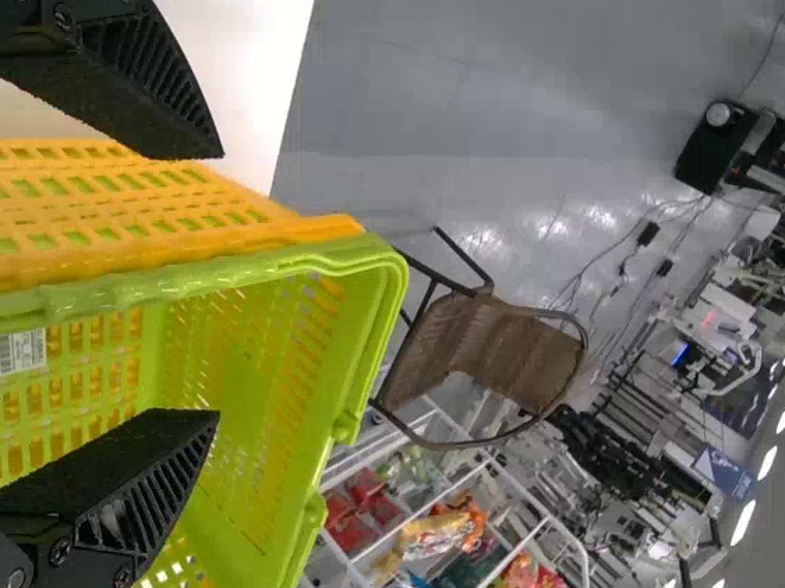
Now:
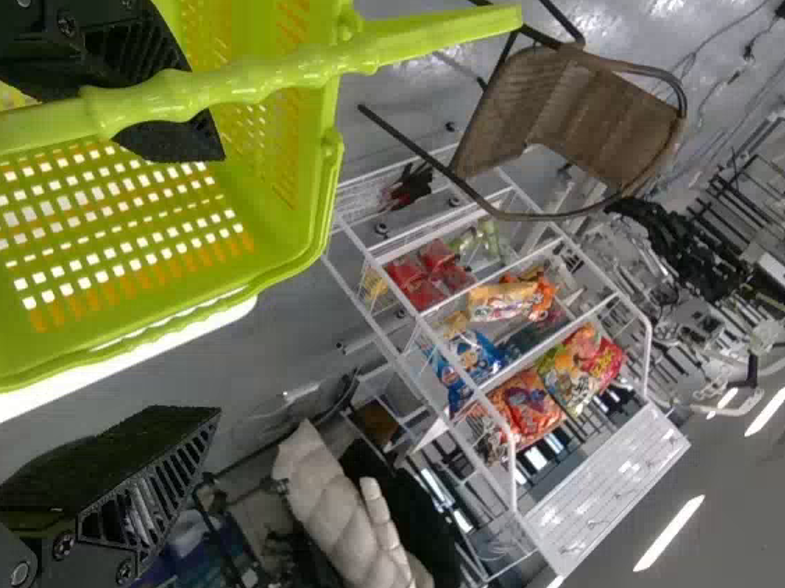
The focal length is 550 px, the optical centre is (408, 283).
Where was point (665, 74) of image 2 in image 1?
[566, 315]
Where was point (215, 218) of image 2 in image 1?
[176, 567]
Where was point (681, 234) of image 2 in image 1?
[592, 434]
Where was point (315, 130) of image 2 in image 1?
[300, 496]
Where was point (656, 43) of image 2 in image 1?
[548, 269]
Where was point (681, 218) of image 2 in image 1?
[590, 417]
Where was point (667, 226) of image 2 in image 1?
[579, 427]
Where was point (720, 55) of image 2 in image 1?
[600, 273]
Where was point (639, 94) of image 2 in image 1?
[546, 329]
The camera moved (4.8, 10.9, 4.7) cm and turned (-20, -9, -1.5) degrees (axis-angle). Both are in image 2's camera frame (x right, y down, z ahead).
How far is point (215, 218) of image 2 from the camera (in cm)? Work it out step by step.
Match in image 1: (176, 567)
Lens distortion: small
Without the rotation = (176, 567) rotated by (20, 9, 1.5) degrees = (286, 342)
Parallax in y = 342 − 218 = 124 px
Pixels from centre = 342 − 283 = 59 px
Depth = (focal length × move down − pixels from centre × move ahead) / parallax = (550 × 10.9 − 59 × 4.7) / 124 = (5995 − 277.3) / 124 = 5717.7 / 124 = 46.1 cm
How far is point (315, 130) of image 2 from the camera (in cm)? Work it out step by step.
Match in image 1: (300, 496)
Lens distortion: small
Without the rotation = (300, 496) rotated by (20, 9, 1.5) degrees = (390, 291)
Parallax in y = 291 − 130 = 161 px
Pixels from centre = 291 − 283 = 8 px
Depth = (focal length × move down − pixels from centre × move ahead) / parallax = (550 × 10.9 − 8 × 4.7) / 161 = (5995 − 37.6) / 161 = 5957.4 / 161 = 37.0 cm
